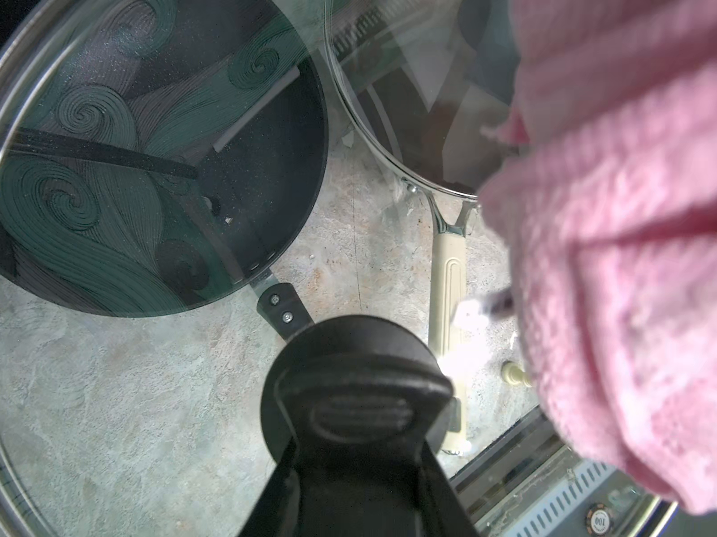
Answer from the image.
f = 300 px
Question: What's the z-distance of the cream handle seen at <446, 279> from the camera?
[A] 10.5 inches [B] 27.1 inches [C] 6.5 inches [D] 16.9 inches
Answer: [A] 10.5 inches

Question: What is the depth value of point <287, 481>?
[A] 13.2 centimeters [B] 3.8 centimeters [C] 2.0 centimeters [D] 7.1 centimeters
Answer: [D] 7.1 centimeters

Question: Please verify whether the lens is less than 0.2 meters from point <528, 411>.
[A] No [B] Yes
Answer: [A] No

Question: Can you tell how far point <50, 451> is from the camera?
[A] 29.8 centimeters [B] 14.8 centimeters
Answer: [A] 29.8 centimeters

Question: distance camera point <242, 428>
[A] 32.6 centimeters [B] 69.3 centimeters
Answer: [A] 32.6 centimeters

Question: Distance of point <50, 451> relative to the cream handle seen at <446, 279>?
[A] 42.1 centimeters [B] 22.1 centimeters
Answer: [A] 42.1 centimeters

